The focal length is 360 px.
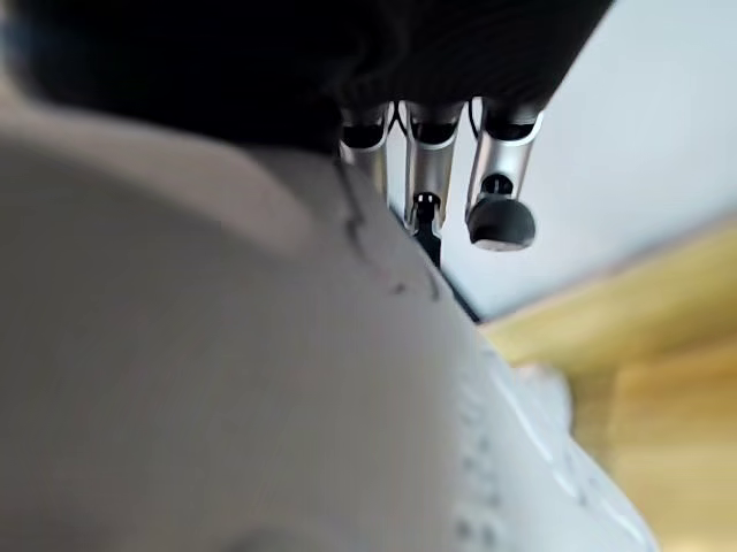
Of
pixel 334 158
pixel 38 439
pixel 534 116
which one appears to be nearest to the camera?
pixel 38 439

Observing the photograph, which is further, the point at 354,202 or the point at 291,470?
the point at 354,202

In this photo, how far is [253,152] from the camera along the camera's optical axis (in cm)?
5.1

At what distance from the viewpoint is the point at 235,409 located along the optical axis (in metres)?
0.038

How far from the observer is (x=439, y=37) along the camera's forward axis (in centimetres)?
4.7

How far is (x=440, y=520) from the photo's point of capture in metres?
0.044

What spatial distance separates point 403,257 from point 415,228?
7.9 cm

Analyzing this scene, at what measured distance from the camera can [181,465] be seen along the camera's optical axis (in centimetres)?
3.4

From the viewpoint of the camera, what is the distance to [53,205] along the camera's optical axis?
0.039m

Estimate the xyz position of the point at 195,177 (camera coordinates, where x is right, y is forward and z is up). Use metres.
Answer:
(-0.020, 0.047, 0.015)

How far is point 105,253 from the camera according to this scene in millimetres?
40

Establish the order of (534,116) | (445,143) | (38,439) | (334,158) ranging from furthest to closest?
(445,143) → (534,116) → (334,158) → (38,439)

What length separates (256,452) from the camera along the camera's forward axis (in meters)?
0.037

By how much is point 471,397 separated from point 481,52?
1.94 inches

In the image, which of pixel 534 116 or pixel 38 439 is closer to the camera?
pixel 38 439

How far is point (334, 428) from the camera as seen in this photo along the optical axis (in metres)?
0.042

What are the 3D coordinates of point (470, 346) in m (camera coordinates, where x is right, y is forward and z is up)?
(0.020, 0.062, -0.009)

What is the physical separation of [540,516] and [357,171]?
6.2 centimetres

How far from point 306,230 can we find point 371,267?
12 mm

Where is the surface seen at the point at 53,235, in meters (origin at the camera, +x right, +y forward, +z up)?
(-0.031, 0.038, 0.006)

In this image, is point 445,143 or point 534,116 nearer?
point 534,116

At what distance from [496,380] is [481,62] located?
49 millimetres
